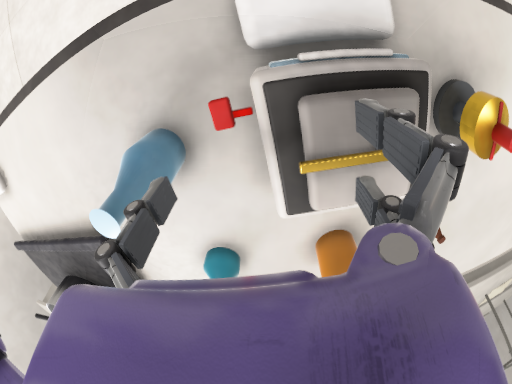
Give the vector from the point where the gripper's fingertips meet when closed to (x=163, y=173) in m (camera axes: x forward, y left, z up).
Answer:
(0.096, 0.109, 0.007)

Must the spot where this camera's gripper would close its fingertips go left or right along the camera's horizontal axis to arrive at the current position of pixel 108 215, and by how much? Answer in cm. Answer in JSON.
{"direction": "left", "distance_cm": 13.1}

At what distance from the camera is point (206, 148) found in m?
0.303

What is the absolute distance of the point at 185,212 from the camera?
0.369 metres

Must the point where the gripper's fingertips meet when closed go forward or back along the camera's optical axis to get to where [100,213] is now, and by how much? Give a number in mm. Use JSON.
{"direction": "forward", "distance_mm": 20}

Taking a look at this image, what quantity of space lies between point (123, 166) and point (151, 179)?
0.037m

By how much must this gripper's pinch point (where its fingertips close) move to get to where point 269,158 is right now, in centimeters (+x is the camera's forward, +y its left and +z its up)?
(6.2, -1.0, 1.7)

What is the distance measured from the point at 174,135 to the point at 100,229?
0.527 feet

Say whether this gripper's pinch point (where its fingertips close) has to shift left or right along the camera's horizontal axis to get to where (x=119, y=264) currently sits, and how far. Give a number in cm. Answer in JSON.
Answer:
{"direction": "left", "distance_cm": 6.4}

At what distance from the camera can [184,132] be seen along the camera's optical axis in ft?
0.951

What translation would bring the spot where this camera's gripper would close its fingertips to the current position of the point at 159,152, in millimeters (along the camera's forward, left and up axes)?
(93, 114, 31)

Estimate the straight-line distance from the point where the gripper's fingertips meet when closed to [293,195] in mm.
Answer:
87

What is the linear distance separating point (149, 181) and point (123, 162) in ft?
0.141

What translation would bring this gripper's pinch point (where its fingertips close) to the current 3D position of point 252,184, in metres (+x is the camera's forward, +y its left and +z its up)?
(0.188, 0.008, -0.003)

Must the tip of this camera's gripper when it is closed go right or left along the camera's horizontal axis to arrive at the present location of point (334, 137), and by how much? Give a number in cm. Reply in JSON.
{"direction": "right", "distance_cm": 5.9}

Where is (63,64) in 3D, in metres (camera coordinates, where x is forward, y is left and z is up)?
(0.218, 0.299, 0.198)

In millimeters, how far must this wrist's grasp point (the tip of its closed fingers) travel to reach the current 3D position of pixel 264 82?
77

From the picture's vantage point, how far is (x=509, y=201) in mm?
335

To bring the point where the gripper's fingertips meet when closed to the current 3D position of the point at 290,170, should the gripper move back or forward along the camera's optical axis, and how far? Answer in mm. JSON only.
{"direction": "forward", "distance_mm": 62}

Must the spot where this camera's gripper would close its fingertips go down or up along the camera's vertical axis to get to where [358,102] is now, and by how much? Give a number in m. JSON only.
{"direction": "up", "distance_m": 0.037}
